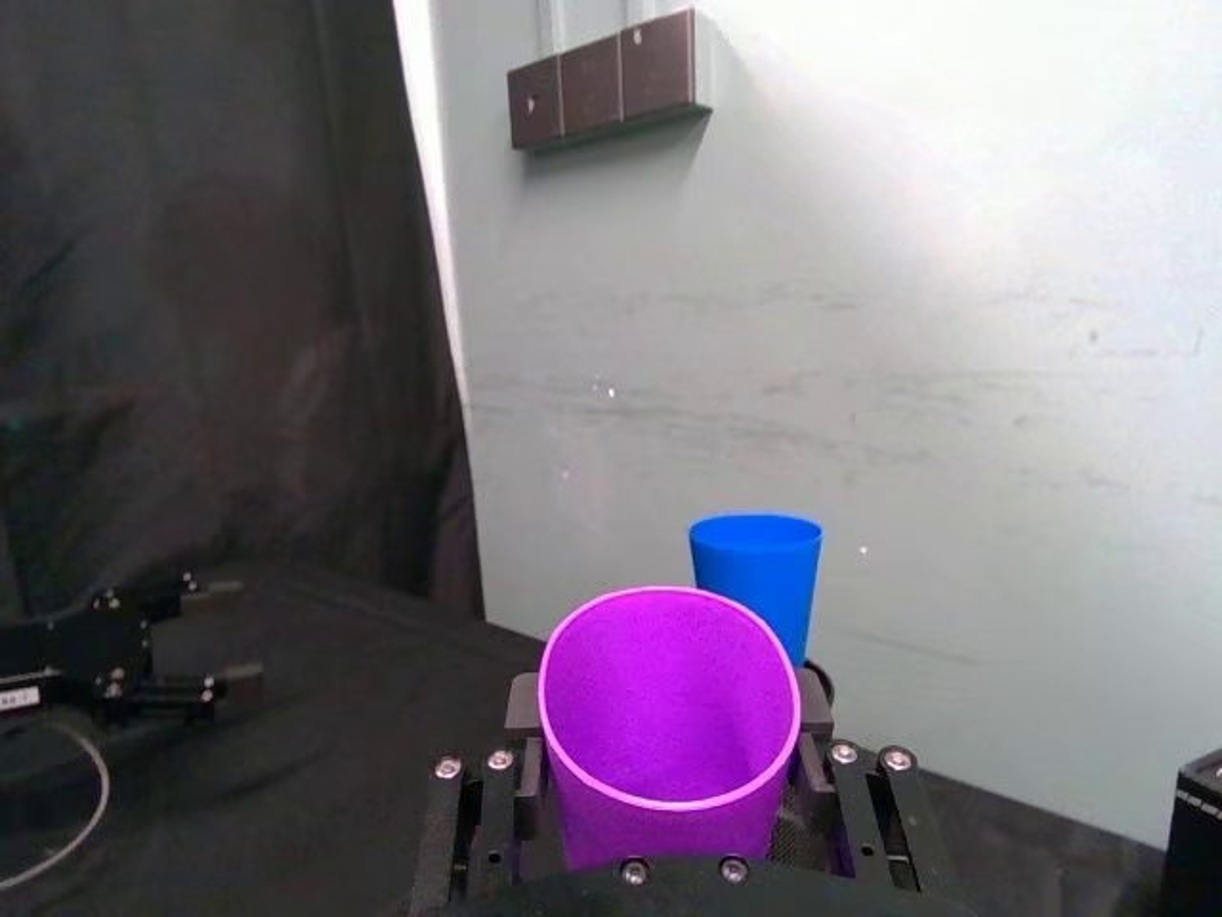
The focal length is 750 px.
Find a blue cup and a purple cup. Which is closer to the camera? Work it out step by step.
Blue cup: at (758, 579), depth ≈ 33.1 cm
Purple cup: at (669, 717), depth ≈ 17.4 cm
Depths: 17.4 < 33.1
Closer to the camera: purple cup
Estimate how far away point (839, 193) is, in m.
0.696
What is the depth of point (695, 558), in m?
0.356
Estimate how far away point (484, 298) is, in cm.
105.2
